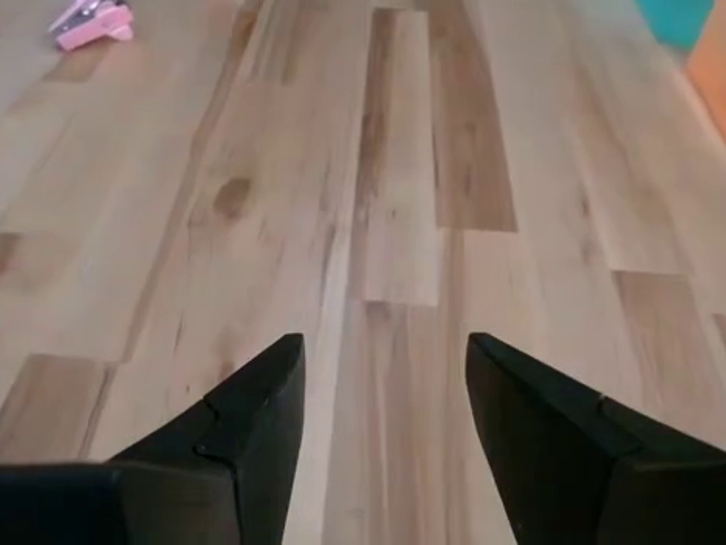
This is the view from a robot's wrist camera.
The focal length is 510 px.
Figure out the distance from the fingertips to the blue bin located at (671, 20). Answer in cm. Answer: About 42.1 cm.
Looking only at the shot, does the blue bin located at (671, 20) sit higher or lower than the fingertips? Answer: Higher.
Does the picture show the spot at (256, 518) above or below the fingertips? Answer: Below.
